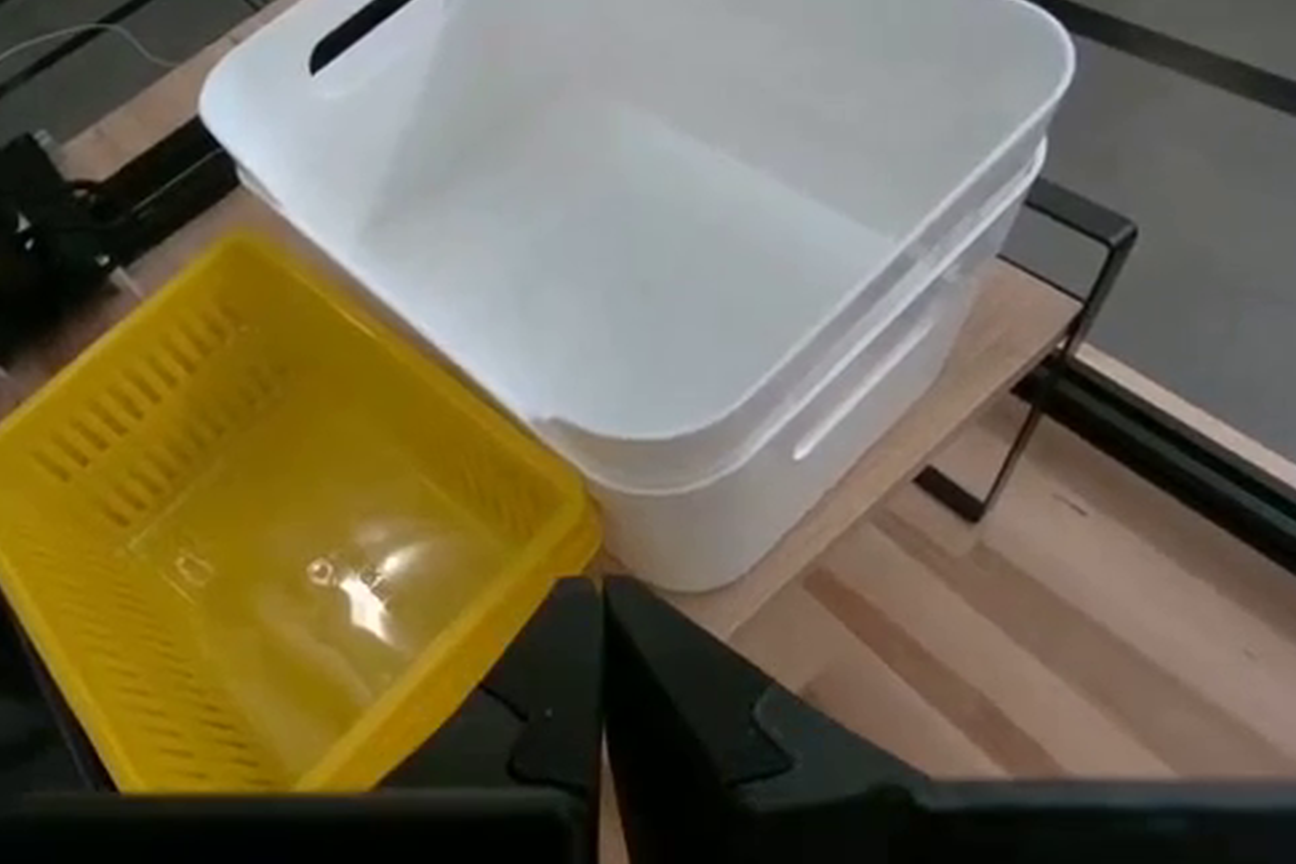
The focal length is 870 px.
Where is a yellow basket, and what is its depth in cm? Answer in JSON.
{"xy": [276, 526], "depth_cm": 27.5}
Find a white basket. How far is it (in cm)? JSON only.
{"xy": [630, 172], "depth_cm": 30.3}
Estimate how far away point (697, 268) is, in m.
0.277
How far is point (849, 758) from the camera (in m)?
0.063
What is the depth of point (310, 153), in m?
0.280
